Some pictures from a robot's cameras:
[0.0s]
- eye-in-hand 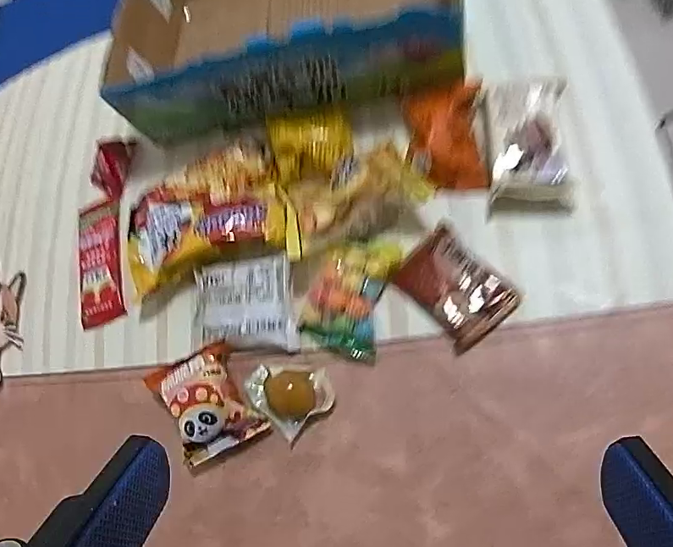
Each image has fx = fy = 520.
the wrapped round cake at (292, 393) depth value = 42.7 centimeters
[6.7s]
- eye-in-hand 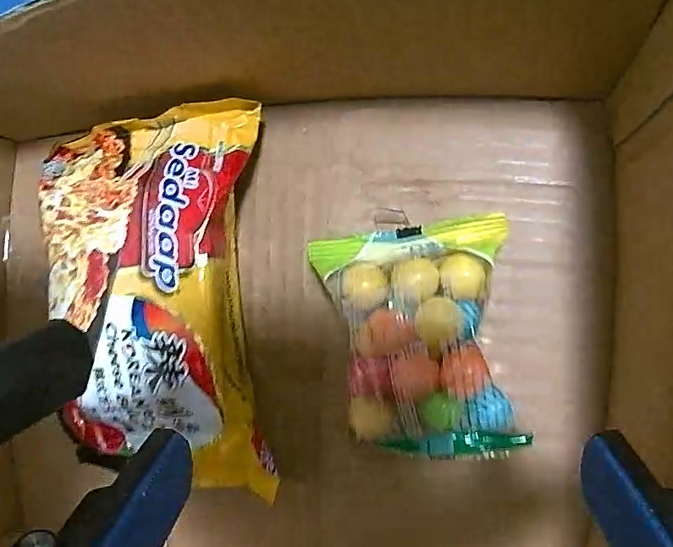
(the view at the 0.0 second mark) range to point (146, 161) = 54.6 centimeters
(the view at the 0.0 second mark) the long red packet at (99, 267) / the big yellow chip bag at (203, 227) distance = 14.8 centimeters
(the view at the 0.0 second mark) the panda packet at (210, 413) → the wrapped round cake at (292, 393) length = 7.6 centimeters
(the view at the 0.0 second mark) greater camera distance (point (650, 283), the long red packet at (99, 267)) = The long red packet at (99, 267)
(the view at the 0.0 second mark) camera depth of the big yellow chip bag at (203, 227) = 46.7 centimeters
